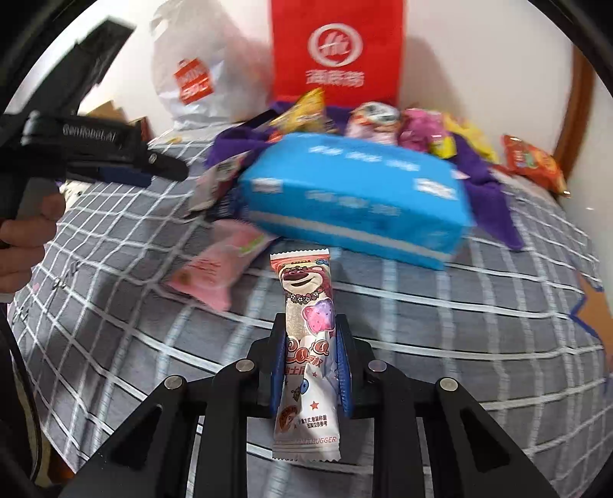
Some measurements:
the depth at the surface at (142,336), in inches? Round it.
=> Around 5 inches
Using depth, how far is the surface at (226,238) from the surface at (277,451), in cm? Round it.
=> Around 14 centimetres
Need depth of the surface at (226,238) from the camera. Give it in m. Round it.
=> Around 0.16 metres
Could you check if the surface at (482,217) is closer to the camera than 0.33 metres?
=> Yes
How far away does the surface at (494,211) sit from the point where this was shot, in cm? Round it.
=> Around 18 centimetres
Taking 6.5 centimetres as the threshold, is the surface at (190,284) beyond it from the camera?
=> Yes
